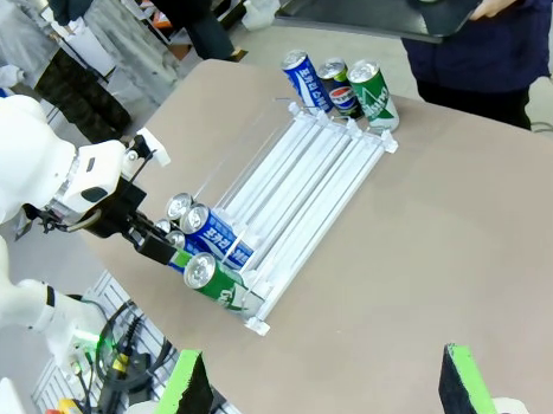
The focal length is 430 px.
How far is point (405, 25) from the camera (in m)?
0.59
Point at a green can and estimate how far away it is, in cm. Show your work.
Location: (366, 79)
Edge pixels: (360, 102), (387, 90)
Size in pixels = √((387 - 360)² + (102 - 90)²) = 30 px
Real size ≈ 4.8 cm
Depth = focal length × real size / size in pixels = 430 × 4.8 / 30 = 68.8 cm
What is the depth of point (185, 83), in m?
1.11
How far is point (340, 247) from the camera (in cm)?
65.8
